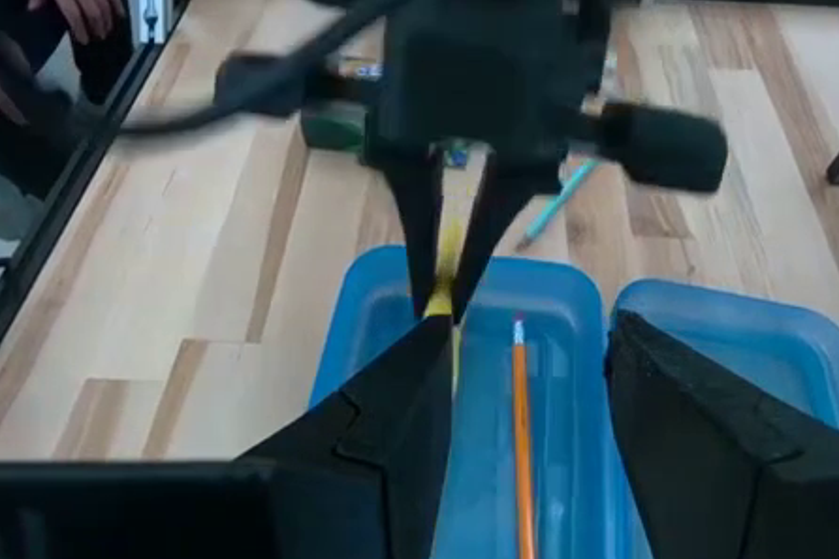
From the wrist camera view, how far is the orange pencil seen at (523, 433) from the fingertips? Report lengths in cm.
About 22.0 centimetres.
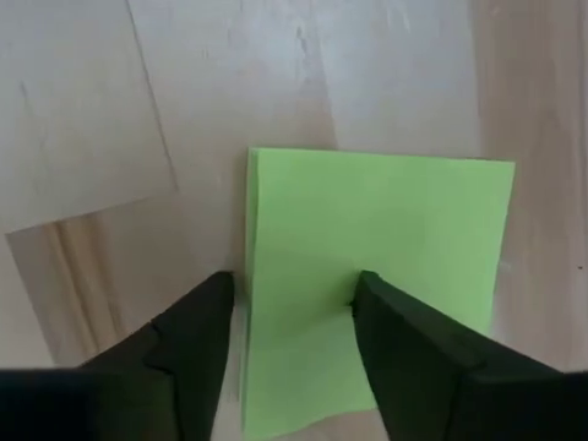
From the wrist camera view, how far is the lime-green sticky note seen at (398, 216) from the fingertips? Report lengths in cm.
About 3.4 centimetres.
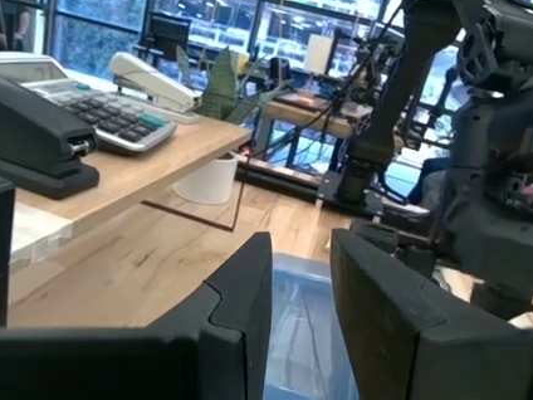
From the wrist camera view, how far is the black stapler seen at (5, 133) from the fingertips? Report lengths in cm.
About 18.8 centimetres.
